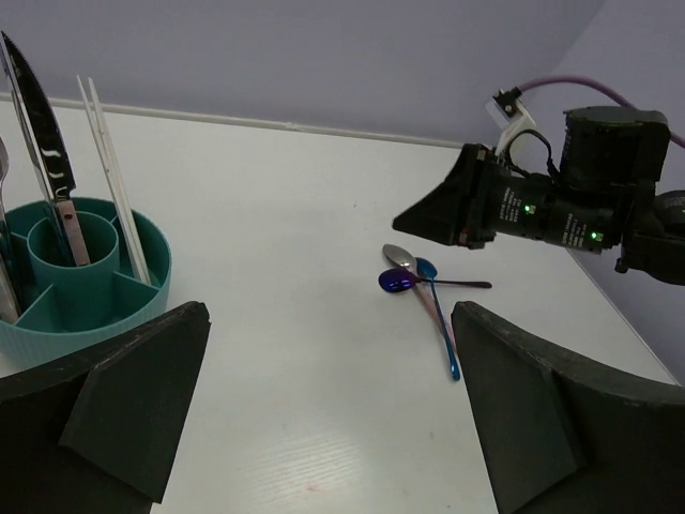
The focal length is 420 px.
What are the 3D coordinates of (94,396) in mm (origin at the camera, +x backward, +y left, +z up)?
(-84, 51, -27)

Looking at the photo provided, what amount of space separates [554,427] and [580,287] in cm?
79.4

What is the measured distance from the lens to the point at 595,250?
0.355 metres

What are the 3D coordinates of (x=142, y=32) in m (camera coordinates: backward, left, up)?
(-0.590, 0.289, 0.328)

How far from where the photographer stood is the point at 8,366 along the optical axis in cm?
36.7

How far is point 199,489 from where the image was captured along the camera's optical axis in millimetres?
355

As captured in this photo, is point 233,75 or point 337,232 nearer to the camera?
point 337,232

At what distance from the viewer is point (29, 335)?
1.020ft

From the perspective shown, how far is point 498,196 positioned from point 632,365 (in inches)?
19.30

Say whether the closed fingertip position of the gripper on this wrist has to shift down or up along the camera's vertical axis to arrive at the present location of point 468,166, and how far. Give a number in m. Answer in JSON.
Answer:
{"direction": "up", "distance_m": 0.106}

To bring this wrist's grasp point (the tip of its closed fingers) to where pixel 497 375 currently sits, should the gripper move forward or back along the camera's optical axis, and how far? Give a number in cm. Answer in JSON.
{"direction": "back", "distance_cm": 4.0}

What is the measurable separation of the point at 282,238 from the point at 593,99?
713mm

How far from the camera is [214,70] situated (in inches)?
26.30

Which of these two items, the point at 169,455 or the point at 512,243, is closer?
the point at 169,455

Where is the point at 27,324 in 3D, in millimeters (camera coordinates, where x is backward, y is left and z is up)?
(-314, 242, -47)

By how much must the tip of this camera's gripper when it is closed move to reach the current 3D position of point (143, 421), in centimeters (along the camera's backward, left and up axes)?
(4.6, 4.5, -2.3)

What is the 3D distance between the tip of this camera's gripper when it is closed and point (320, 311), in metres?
0.375

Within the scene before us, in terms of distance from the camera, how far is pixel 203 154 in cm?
62.8

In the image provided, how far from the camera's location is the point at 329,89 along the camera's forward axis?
766 millimetres

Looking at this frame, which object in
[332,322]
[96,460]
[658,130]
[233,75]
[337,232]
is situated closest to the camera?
[96,460]

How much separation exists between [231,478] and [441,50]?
77.1 centimetres

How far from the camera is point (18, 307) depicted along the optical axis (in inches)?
13.12

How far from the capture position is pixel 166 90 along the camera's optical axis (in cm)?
66.7

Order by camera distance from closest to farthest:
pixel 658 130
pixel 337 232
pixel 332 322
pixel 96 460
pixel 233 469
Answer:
1. pixel 96 460
2. pixel 658 130
3. pixel 233 469
4. pixel 332 322
5. pixel 337 232

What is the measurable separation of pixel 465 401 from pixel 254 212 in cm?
37.2

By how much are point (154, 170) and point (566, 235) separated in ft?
1.668

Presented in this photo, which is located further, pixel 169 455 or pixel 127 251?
pixel 127 251
